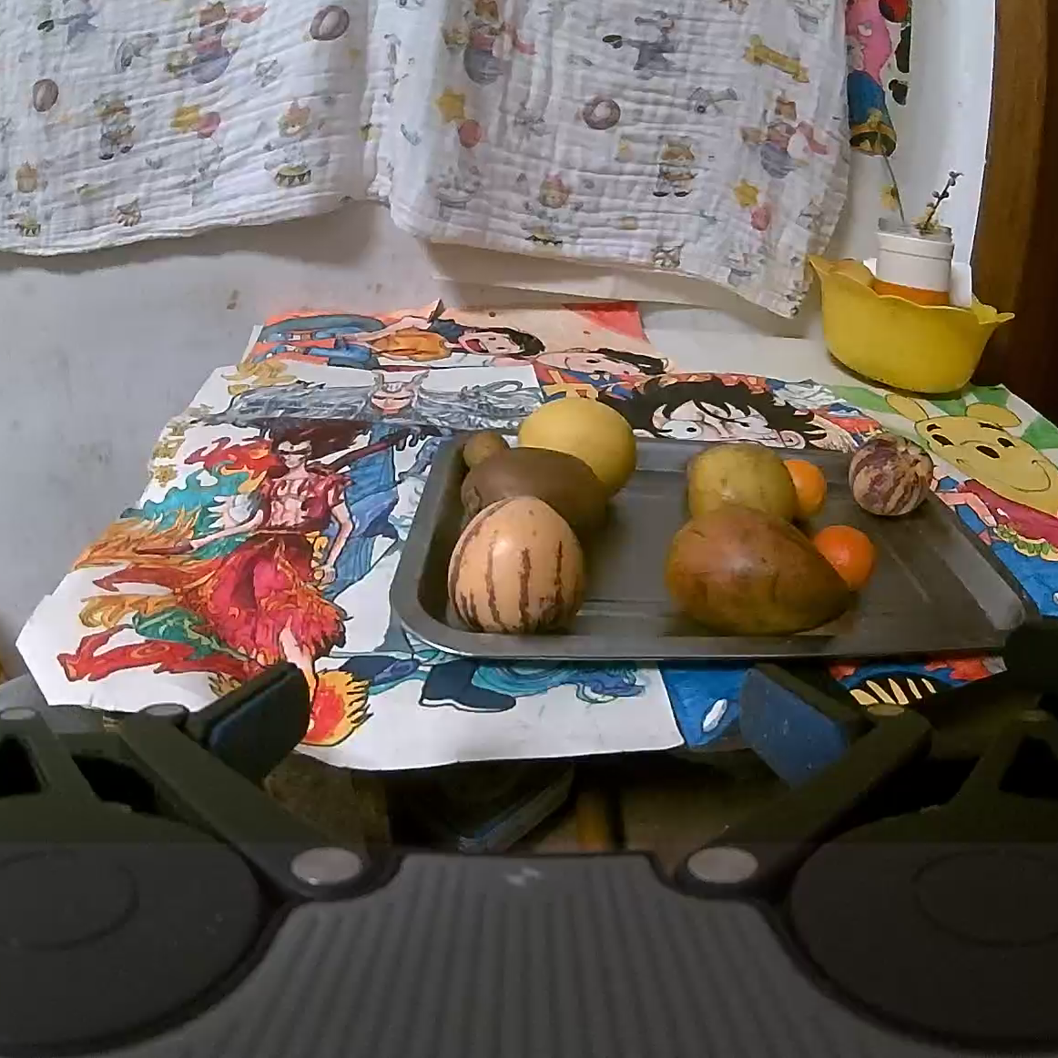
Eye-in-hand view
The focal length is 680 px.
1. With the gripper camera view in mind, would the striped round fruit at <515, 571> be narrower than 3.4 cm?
no
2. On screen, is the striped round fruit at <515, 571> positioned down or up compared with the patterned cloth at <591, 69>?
down
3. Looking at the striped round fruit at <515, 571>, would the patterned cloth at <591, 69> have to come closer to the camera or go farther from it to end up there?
closer
